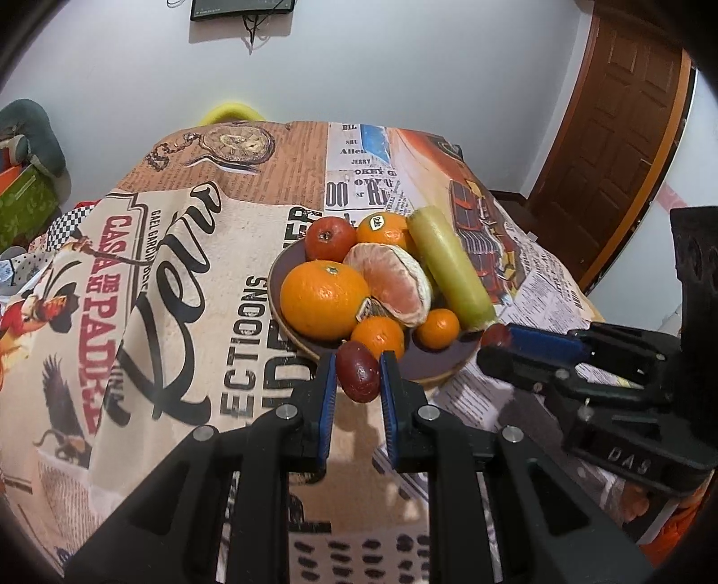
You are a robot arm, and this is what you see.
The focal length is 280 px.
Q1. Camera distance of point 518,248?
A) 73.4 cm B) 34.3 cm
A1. B

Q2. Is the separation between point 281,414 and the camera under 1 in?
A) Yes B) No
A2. B

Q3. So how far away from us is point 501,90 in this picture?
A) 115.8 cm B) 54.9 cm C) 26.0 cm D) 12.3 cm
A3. A

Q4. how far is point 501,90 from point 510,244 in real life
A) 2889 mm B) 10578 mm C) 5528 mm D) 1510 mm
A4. D

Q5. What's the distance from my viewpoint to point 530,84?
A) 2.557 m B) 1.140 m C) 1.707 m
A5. B

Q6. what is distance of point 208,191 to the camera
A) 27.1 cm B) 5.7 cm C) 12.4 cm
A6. A

